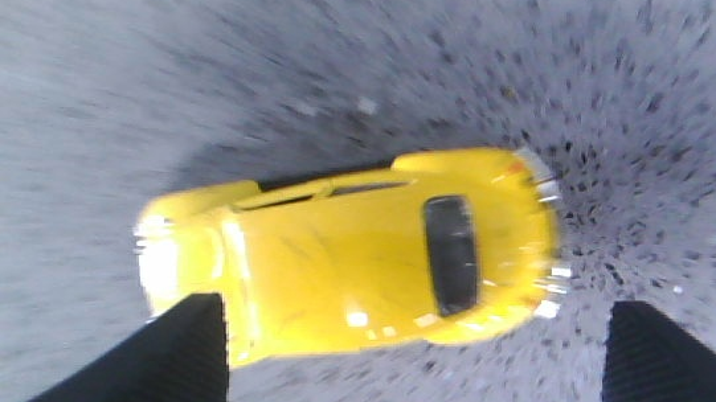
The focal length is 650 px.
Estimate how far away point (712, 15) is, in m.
0.15
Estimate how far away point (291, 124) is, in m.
0.18
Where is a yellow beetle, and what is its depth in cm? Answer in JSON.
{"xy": [433, 247], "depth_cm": 13.6}
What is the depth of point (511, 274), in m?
0.14
